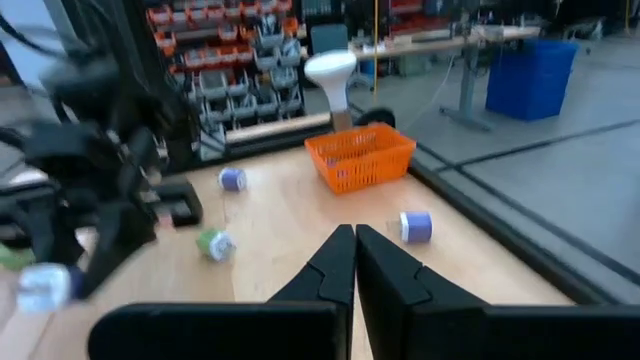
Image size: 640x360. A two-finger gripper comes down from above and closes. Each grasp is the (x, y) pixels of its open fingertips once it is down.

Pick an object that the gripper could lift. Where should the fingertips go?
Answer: [[379, 228], [444, 236]]

